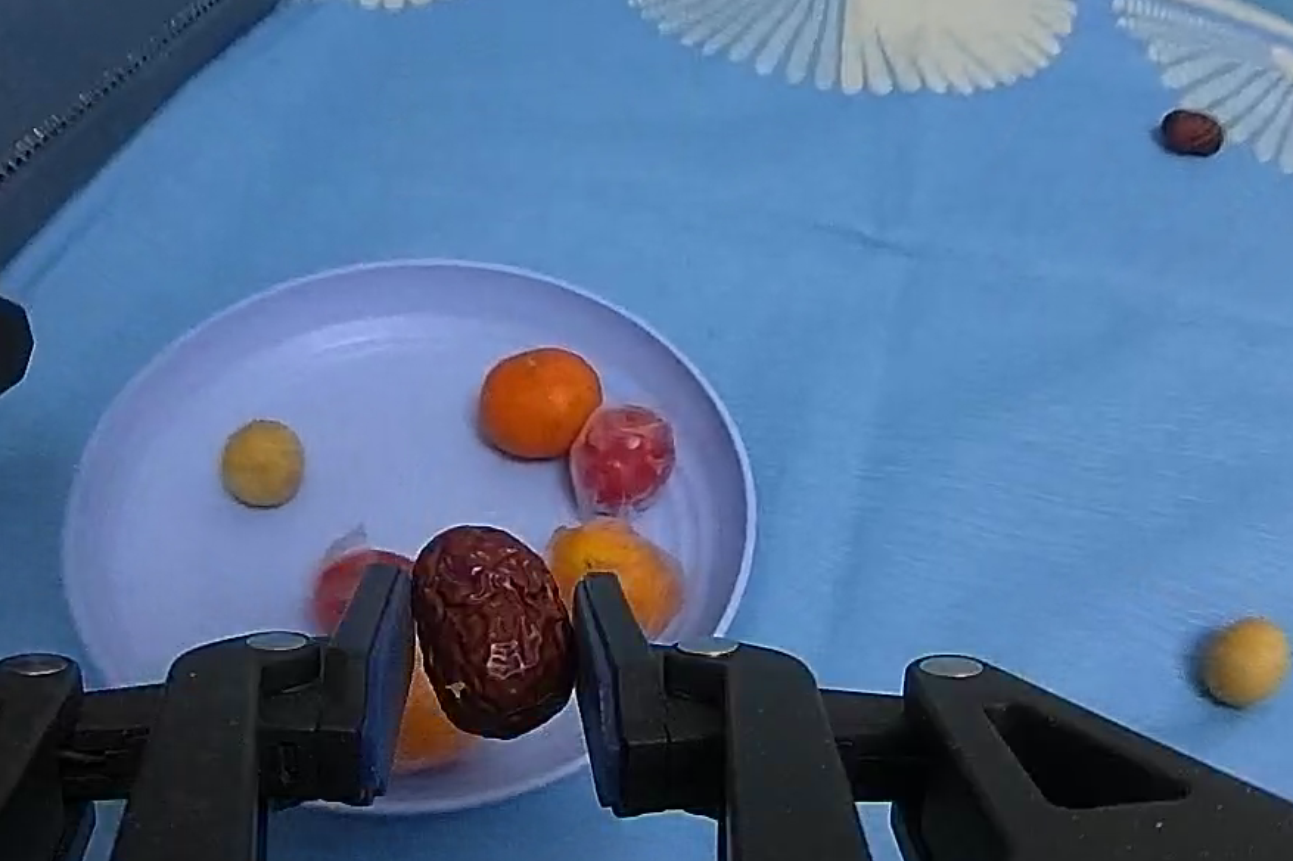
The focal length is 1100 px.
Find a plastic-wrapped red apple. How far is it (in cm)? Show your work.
Location: (622, 456)
Opposite edges: (568, 459), (673, 459)
Size in pixels = 673 - 568 = 105 px
Physical size ≈ 3.0 cm
Depth = focal length × physical size / size in pixels = 1100 × 3.0 / 105 = 31.4 cm
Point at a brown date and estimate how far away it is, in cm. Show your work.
Location: (491, 622)
Opposite edges: (420, 646), (566, 614)
Size in pixels = √((566 - 420)² + (646 - 614)²) = 149 px
Physical size ≈ 1.8 cm
Depth = focal length × physical size / size in pixels = 1100 × 1.8 / 149 = 13.3 cm
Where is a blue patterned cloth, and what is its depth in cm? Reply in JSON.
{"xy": [1065, 395], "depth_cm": 35.0}
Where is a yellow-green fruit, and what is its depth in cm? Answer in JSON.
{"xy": [1245, 662], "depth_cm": 25.0}
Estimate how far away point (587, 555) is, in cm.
27.4
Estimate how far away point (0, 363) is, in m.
0.159
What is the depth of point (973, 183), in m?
0.437
